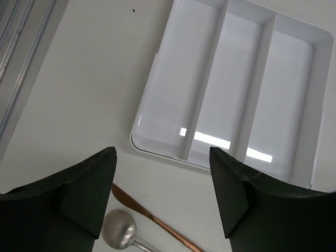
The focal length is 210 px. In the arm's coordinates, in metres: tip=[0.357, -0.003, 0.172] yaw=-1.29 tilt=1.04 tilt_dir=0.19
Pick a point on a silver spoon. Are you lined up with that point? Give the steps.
Silver spoon: at (118, 231)
Going straight down, the gripper lands at: (151, 154)
Error right in the image ≈ -0.045 m
Error up in the image ≈ -0.105 m
Image right, in the arm's axes = (cos(yaw), sin(yaw)) = (cos(-1.29), sin(-1.29)) = (0.277, -0.961)
Image up, in the arm's axes = (-sin(yaw), cos(yaw)) = (0.961, 0.277)
Move = error right × image right + error up × image up = -0.045 × (0.277, -0.961) + (-0.105) × (0.961, 0.277) = (-0.113, 0.014) m
New position = tip + move = (0.357, -0.003) + (-0.113, 0.014) = (0.244, 0.011) m
Length of the move = √((-0.113)² + 0.014²) = 0.114 m
Lined up (within 0.02 m)? 0.114 ≥ 0.02, so no
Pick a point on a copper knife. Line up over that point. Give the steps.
Copper knife: at (152, 218)
Going straight down, the gripper lands at: (151, 154)
Error right in the image ≈ 0.003 m
Error up in the image ≈ -0.090 m
Image right, in the arm's axes = (cos(yaw), sin(yaw)) = (cos(-1.29), sin(-1.29)) = (0.277, -0.961)
Image up, in the arm's axes = (-sin(yaw), cos(yaw)) = (0.961, 0.277)
Move = error right × image right + error up × image up = 0.003 × (0.277, -0.961) + (-0.090) × (0.961, 0.277) = (-0.086, -0.028) m
New position = tip + move = (0.357, -0.003) + (-0.086, -0.028) = (0.271, -0.031) m
Length of the move = √((-0.086)² + (-0.028)²) = 0.090 m
Lined up before moving (within 0.02 m)? 0.090 ≥ 0.02, so no
